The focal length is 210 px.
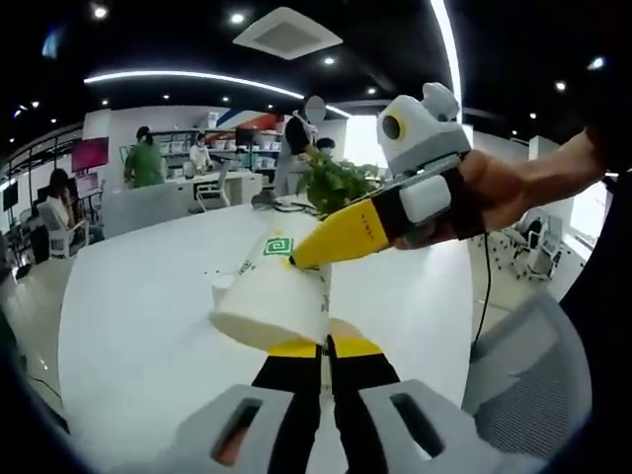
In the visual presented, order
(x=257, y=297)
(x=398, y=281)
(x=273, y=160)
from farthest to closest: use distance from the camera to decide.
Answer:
(x=273, y=160) → (x=398, y=281) → (x=257, y=297)

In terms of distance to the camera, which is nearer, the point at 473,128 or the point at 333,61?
the point at 333,61

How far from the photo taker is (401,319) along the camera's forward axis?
38.3cm

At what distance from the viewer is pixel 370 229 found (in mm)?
107

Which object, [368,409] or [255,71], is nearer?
[368,409]

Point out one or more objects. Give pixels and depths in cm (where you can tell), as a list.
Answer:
- potted plant (336, 183): 76.4 cm
- green logo (272, 249): 12.0 cm
- white table (138, 296)
- white paper cup (269, 308): 9.6 cm
- grey mesh chair (533, 385)

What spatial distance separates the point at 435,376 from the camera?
9.57 inches

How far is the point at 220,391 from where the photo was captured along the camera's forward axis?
20.7cm

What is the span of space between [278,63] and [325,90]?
1567mm

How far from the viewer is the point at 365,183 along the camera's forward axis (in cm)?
79.9

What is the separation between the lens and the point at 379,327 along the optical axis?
363 mm

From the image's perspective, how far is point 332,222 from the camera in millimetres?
106

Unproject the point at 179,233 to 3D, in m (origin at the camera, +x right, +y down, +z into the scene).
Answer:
(-0.573, -0.014, 0.708)

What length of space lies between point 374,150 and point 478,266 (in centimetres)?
415.9

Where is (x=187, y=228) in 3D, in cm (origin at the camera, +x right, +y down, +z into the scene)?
(-57.0, -3.5, 76.2)

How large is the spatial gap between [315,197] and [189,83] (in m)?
4.839

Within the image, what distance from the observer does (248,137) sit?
3662 millimetres

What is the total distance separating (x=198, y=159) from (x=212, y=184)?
4.590ft
